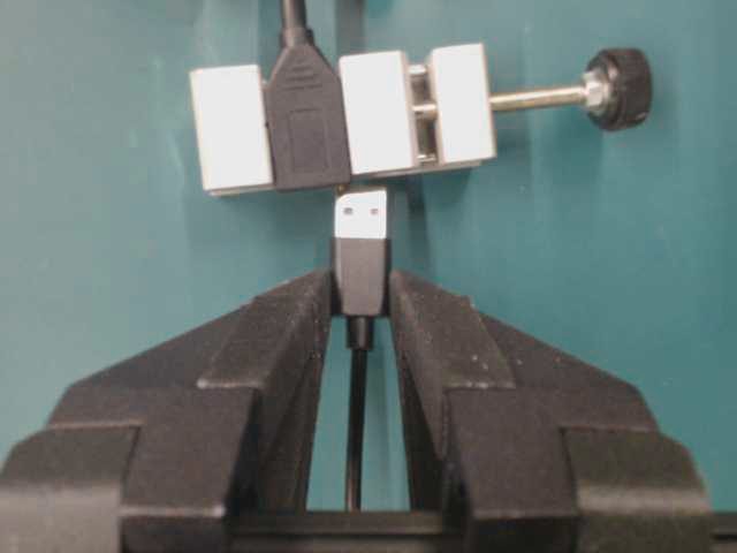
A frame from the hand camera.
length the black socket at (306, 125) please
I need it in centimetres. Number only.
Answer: 3.5
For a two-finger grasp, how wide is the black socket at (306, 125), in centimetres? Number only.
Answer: 1.7
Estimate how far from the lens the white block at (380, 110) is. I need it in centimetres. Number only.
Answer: 16.5
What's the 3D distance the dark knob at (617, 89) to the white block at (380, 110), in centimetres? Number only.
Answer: 5.6
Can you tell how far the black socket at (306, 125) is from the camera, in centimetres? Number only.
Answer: 16.4
